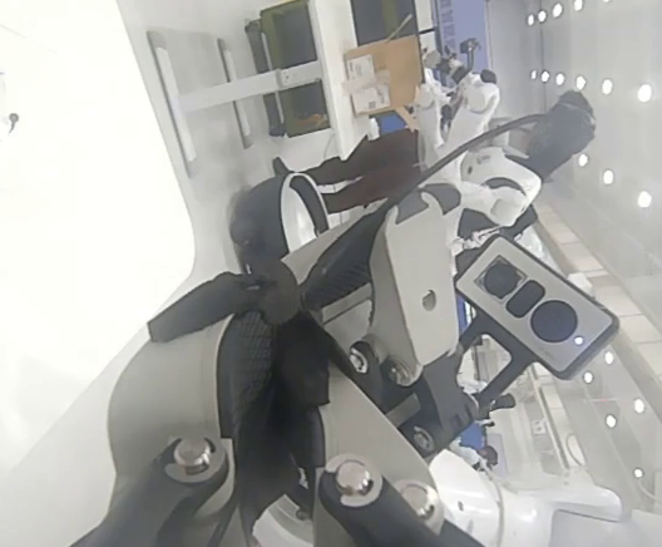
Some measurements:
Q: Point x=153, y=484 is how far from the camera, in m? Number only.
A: 0.09
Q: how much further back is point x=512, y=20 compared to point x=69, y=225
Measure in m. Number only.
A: 6.61
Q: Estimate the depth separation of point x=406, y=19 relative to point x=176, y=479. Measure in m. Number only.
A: 2.63
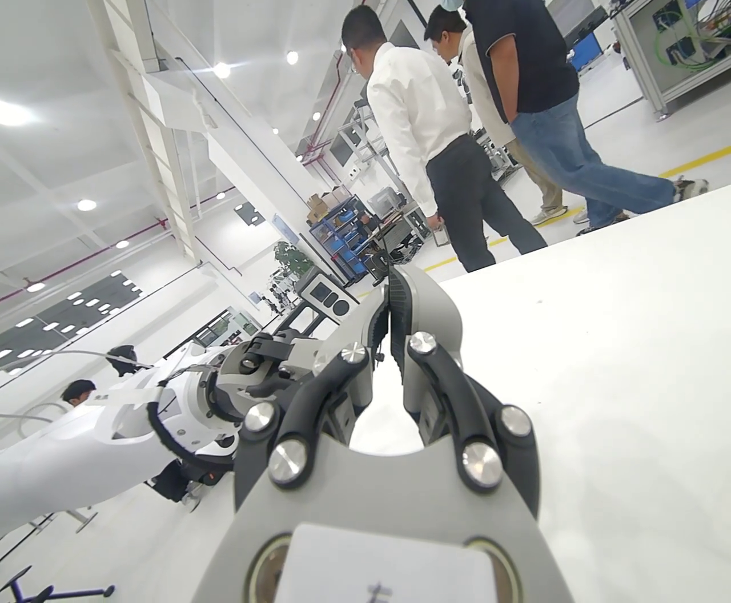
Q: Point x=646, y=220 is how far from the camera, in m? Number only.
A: 0.39
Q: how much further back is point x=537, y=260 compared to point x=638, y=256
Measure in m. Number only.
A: 0.15
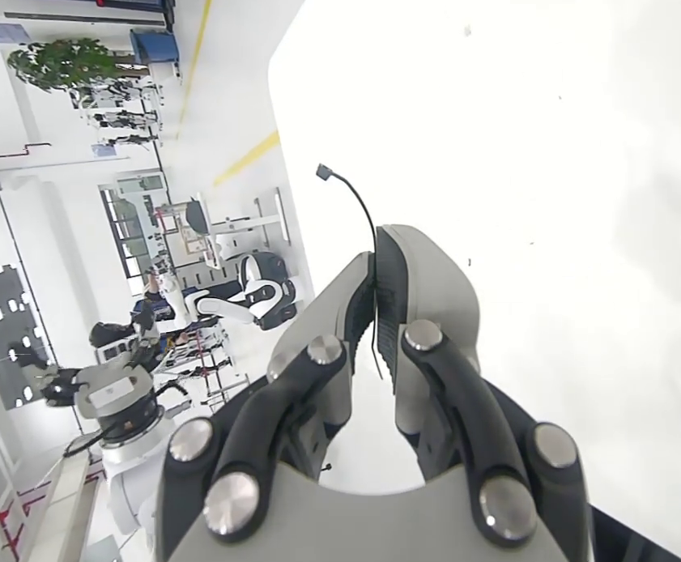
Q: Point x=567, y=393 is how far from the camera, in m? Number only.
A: 0.30
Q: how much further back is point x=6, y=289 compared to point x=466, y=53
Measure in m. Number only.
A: 5.57
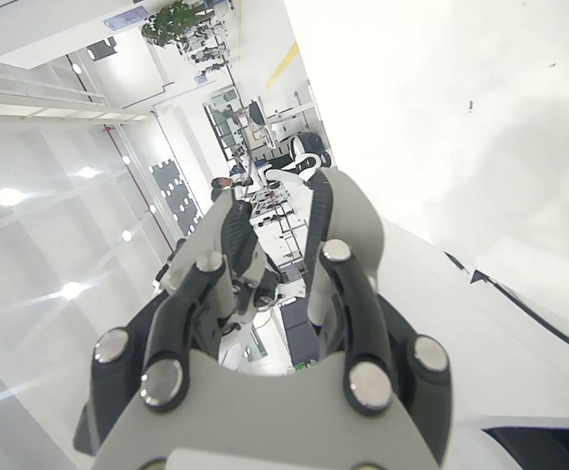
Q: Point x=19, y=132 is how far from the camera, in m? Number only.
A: 4.53
